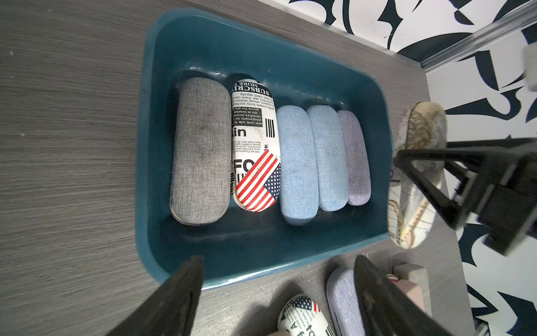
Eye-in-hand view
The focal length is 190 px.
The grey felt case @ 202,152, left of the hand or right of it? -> left
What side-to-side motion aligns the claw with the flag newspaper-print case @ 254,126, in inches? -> left by 0.9 inches
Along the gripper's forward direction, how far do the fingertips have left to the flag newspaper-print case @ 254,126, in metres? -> 0.162 metres
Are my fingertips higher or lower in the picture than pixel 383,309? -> higher
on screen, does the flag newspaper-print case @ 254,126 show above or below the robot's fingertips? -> above
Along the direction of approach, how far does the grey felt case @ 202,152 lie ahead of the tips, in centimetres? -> 11.8 centimetres
